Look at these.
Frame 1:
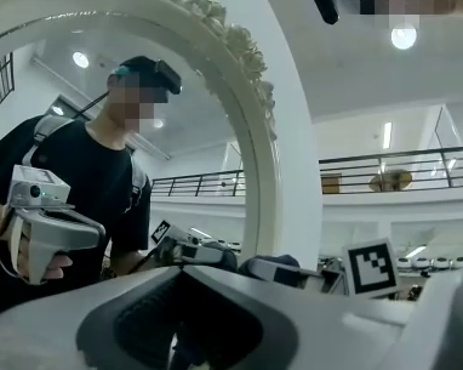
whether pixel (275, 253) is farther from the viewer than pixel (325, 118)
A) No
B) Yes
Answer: A)
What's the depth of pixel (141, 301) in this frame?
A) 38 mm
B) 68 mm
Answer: B)
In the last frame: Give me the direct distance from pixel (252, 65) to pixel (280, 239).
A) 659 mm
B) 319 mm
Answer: B)
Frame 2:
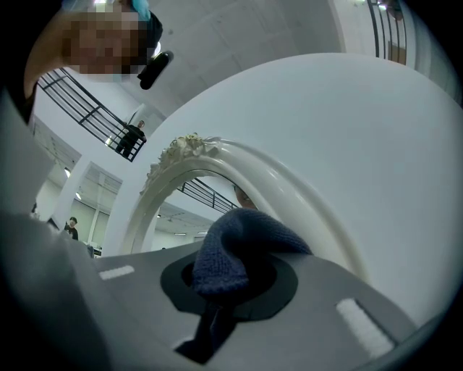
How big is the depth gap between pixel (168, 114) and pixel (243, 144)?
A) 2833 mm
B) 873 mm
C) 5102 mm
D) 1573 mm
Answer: A)
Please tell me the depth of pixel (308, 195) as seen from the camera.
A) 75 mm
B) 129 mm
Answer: A)
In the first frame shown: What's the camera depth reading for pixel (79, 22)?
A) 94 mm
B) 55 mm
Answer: A)
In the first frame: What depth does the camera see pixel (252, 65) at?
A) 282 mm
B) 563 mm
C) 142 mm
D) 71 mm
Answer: A)
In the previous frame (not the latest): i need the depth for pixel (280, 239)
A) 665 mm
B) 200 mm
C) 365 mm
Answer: C)
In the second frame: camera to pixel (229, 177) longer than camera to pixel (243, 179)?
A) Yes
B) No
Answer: A)
